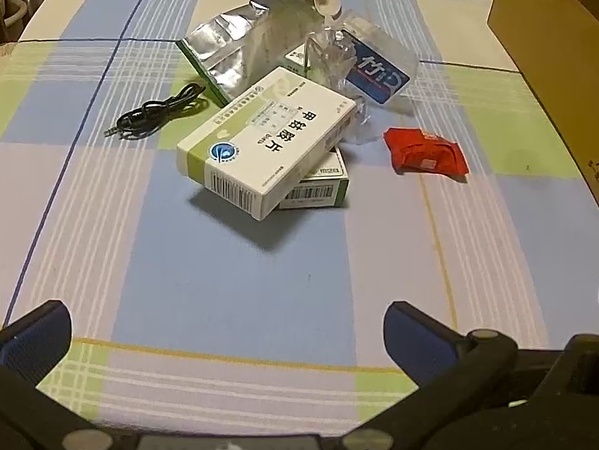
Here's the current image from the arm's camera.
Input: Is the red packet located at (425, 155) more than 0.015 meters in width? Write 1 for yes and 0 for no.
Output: 1
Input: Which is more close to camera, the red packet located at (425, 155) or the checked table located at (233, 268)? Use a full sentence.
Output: From the camera's viewpoint, the closer of the red packet located at (425, 155) and the checked table located at (233, 268) is the checked table.
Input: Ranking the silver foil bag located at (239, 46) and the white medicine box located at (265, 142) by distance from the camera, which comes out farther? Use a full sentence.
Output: Depth comparison of the silver foil bag located at (239, 46) and the white medicine box located at (265, 142): the farther is the silver foil bag.
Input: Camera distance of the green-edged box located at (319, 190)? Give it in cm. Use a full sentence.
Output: Seen from the camera, the green-edged box located at (319, 190) lies at a depth of 32.5 centimeters.
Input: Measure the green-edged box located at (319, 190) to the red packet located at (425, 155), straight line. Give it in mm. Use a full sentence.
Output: The Euclidean distance from the green-edged box located at (319, 190) to the red packet located at (425, 155) measures 102 millimeters.
